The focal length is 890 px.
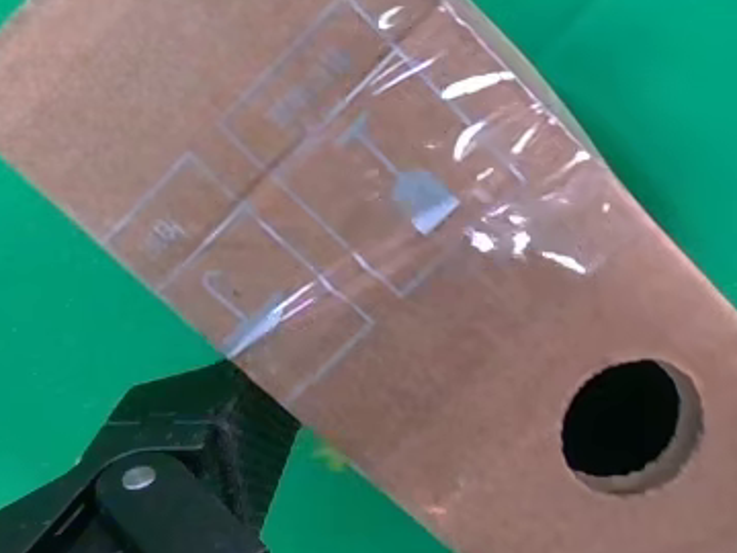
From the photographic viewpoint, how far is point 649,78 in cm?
33.6

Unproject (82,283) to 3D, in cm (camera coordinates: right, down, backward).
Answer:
(-10.5, 0.3, -36.1)

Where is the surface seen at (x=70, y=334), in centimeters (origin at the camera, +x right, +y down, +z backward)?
(-11.2, 2.2, -36.7)

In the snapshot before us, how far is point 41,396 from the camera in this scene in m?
0.374

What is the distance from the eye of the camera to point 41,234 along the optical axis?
355 millimetres

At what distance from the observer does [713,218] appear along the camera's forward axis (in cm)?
35.3

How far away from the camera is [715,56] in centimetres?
33.3

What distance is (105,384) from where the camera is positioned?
0.374m

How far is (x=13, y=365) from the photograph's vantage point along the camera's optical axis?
370 mm

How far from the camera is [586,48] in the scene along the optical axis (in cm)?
33.2

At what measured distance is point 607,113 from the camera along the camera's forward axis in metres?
0.340

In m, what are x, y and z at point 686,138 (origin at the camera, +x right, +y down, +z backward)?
(0.128, -0.056, -0.343)
